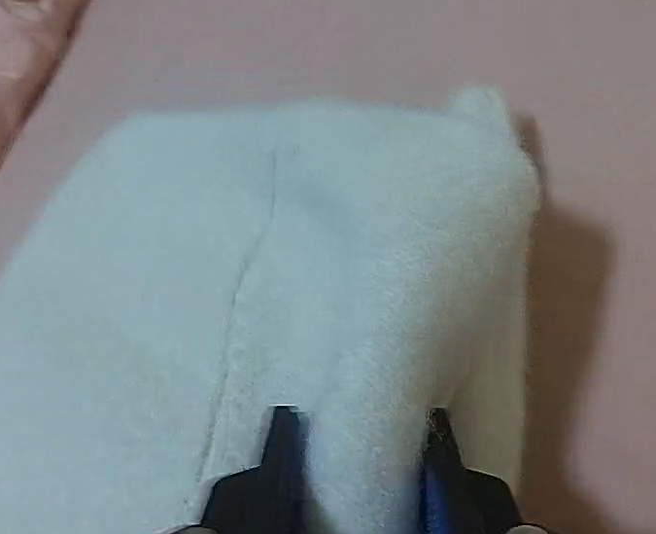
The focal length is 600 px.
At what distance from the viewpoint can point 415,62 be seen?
0.785 feet

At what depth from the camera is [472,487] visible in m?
0.086

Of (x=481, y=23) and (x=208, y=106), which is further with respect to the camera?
(x=208, y=106)

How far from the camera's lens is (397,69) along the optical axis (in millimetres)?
244

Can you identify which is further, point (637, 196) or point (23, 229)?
point (23, 229)

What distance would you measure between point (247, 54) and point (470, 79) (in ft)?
0.562

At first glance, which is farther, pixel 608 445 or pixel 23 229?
pixel 23 229

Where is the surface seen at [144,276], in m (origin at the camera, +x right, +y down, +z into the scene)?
(-0.056, 0.003, 0.177)

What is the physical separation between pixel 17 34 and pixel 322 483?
2.475 feet

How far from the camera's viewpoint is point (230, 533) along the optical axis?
7.8 cm

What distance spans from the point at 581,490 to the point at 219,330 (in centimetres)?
9.8

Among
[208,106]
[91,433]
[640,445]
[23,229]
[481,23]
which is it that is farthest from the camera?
[23,229]

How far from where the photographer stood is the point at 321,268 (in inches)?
5.36

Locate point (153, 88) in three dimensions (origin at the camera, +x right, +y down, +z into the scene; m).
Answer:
(-0.130, -0.132, 0.416)

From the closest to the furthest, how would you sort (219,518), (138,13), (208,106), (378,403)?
(219,518), (378,403), (208,106), (138,13)

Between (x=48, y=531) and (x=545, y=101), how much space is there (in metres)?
0.206

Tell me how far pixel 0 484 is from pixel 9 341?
5.6 centimetres

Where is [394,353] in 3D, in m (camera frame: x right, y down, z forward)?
(0.012, 0.016, 0.107)

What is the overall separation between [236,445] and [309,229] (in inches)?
2.15

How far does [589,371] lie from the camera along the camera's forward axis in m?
0.142

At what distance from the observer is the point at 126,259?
0.188m

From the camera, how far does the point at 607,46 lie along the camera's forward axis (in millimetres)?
181

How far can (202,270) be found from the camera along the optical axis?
0.163 metres
